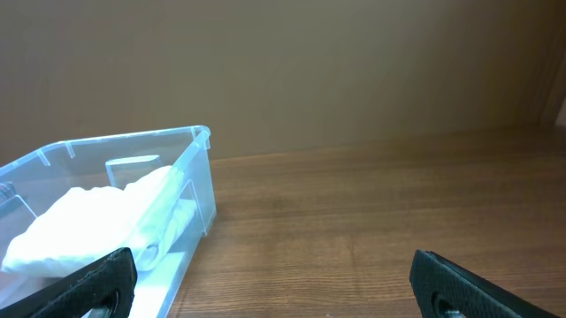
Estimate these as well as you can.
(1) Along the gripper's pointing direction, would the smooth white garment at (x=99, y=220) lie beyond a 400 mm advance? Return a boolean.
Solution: False
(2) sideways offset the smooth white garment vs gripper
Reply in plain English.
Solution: Measured left/right from the fingertips, the smooth white garment sits 215 mm to the left.
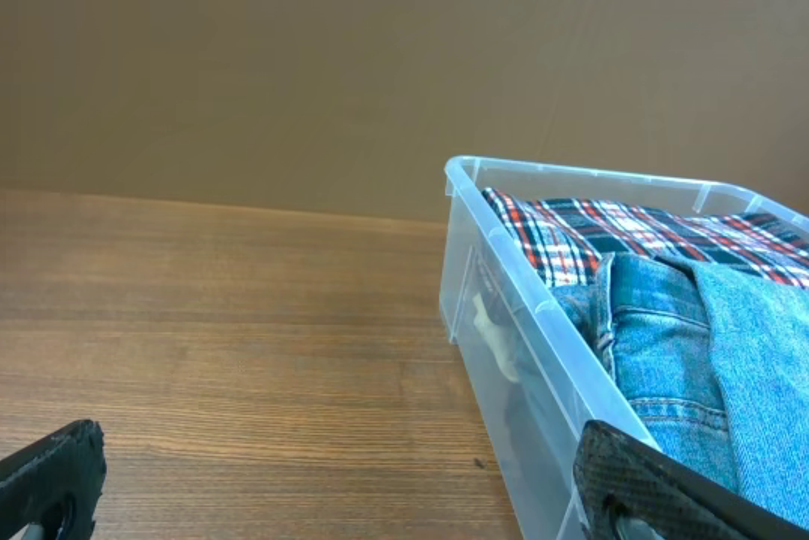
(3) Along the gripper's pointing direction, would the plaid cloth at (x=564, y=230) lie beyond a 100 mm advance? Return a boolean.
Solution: True
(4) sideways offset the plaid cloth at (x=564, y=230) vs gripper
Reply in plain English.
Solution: Measured left/right from the fingertips, the plaid cloth at (x=564, y=230) sits 150 mm to the right.
